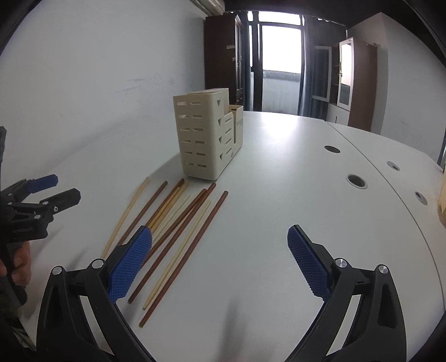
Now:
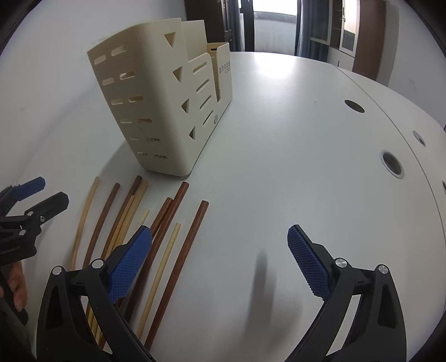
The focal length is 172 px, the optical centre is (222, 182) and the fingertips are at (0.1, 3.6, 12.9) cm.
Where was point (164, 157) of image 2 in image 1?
[205, 166]
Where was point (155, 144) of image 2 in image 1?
[201, 157]
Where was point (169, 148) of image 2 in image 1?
[210, 160]
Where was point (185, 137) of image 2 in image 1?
[218, 156]
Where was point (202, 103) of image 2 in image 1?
[227, 141]
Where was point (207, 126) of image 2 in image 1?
[227, 156]
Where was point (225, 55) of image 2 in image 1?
[240, 114]
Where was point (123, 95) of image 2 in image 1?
[189, 126]
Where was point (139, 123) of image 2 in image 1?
[195, 143]
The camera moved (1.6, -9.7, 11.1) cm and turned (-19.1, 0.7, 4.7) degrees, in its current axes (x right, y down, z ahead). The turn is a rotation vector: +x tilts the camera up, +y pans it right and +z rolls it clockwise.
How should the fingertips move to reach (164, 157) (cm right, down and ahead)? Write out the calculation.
In image 1: (205, 166)
Lens distortion: small
Without the rotation = (205, 166) rotated by (19.1, -0.7, -4.7) degrees = (197, 106)
Shift in y = 106 - 157 = -51 px
Pixels from centre = 106 - 182 = -76 px
Depth = (focal length * move down - pixels from centre * move ahead) / shift = (172 * (-9.7) - (-76) * 11.1) / (-51) = (-1668.4 - (-843.6)) / (-51) = -824.8 / (-51) = 16.2 cm
Right of the camera: about -5.7 cm
Down from the camera: about -2.5 cm
Offset = (right, down, depth) - fingertips = (-5.7, -2.5, 16.2) - (0.1, 3.6, 12.9) = (-5.8, -6.1, 3.3) cm
Between the fingers? no
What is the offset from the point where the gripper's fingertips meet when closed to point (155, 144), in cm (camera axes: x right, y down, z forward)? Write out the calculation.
In image 1: (201, 157)
Lens distortion: small
Without the rotation = (201, 157) rotated by (19.1, -0.7, -4.7) degrees = (192, 95)
Shift in y = 95 - 144 = -49 px
Pixels from centre = 95 - 182 = -87 px
Depth = (focal length * move down - pixels from centre * move ahead) / shift = (172 * (-9.7) - (-87) * 11.1) / (-49) = (-1668.4 - (-965.7)) / (-49) = -702.7 / (-49) = 14.3 cm
Right of the camera: about -6.1 cm
Down from the camera: about -3.5 cm
Offset = (right, down, depth) - fingertips = (-6.1, -3.5, 14.3) - (0.1, 3.6, 12.9) = (-6.2, -7.1, 1.4) cm
Between the fingers? no
